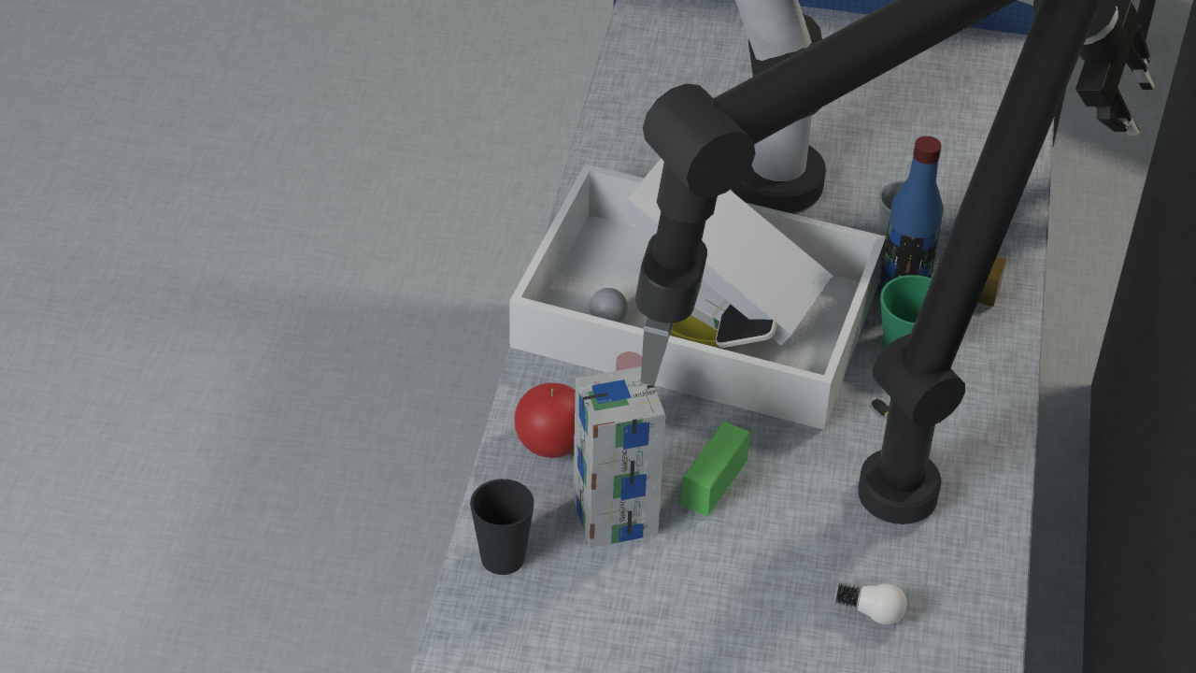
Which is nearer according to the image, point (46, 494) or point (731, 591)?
point (731, 591)

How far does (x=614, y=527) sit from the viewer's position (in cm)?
228.1

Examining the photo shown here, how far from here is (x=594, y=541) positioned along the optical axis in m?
2.289

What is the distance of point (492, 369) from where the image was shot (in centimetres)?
342.2

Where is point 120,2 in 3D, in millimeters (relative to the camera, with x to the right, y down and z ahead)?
(-914, -639, 4098)

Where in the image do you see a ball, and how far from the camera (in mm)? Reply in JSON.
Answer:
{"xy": [608, 305], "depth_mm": 2501}

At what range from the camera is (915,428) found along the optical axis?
2244mm

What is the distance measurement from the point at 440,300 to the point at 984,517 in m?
1.398

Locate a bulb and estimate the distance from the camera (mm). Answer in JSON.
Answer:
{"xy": [874, 601], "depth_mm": 2209}

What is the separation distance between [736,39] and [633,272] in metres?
0.498

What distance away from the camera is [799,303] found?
96.55 inches

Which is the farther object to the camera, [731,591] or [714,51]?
[714,51]

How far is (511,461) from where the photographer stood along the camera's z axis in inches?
93.76

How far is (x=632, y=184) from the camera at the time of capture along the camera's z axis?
2616 millimetres

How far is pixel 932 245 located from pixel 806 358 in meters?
0.198

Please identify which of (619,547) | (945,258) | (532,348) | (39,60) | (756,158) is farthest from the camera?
(39,60)

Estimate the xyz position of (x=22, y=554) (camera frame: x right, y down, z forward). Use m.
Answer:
(-0.840, 0.319, 3.131)

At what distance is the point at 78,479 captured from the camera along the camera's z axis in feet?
10.619

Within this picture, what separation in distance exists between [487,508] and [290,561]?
95.0 cm
